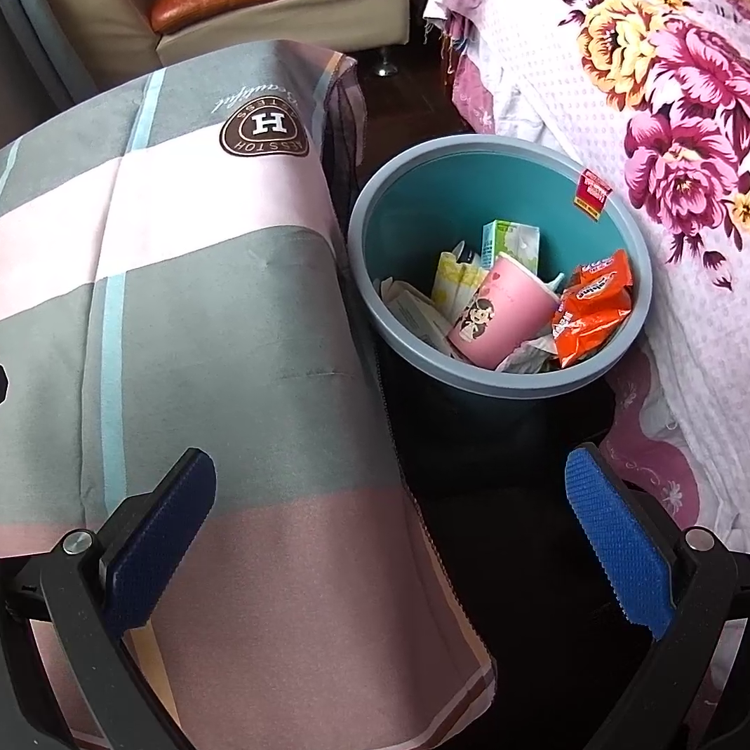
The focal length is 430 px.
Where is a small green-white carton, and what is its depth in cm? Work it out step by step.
Pixel: (509, 240)
Edges: (481, 239), (538, 251)
Size in pixels = sqrt((538 - 481)^2 + (251 - 239)^2) = 58 px
Real size ≈ 5.7 cm
Depth = focal length * real size / size in pixels = 430 * 5.7 / 58 = 42.3 cm
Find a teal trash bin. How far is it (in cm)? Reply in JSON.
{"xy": [439, 194], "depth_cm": 38.5}
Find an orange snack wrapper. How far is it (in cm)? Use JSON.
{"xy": [591, 306], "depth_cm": 29.1}
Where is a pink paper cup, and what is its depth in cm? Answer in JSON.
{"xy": [496, 314], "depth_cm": 33.6}
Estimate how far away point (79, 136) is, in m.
0.33
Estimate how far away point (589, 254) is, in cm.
36.9
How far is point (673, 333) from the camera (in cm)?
32.9
